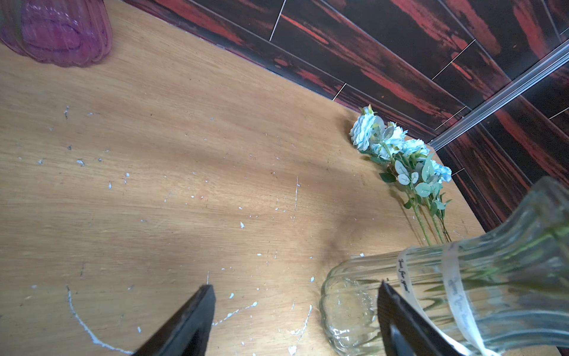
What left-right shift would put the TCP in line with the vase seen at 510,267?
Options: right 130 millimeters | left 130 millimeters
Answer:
right 130 millimeters
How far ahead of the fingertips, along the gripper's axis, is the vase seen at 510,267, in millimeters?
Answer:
21 millimeters.
